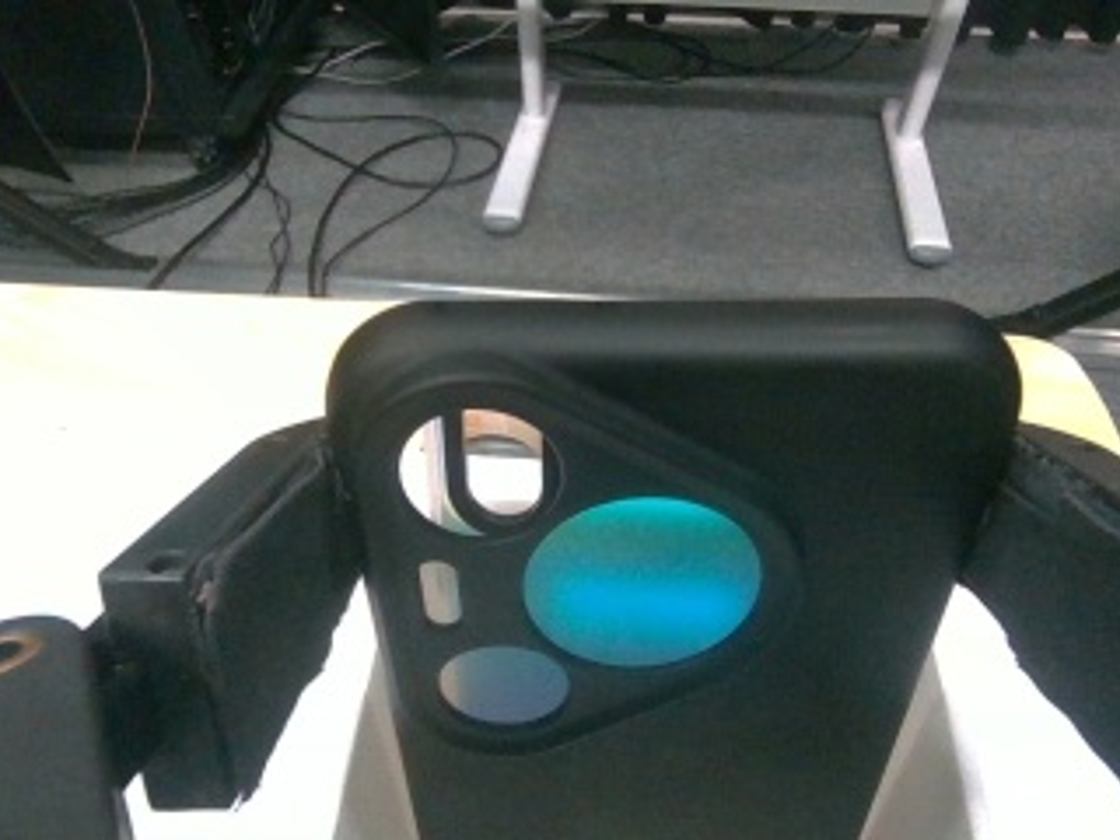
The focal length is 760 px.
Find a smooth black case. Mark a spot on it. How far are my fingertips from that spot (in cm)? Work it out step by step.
Where the fingertips would meet: pixel (643, 462), depth ≈ 11.2 cm
Smooth black case: pixel (684, 579), depth ≈ 8.9 cm
Forward = object depth - fingertip depth = 8.9 - 11.2 = -2.3 cm
Right of the fingertips ≈ 0.3 cm
Down from the fingertips ≈ 1.2 cm
Distance = √(forward² + right² + down²) = √((-2.3)² + 0.3² + 1.2²) = 2.6 cm
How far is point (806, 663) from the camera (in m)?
0.10
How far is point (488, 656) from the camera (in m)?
0.09
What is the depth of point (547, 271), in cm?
132.9
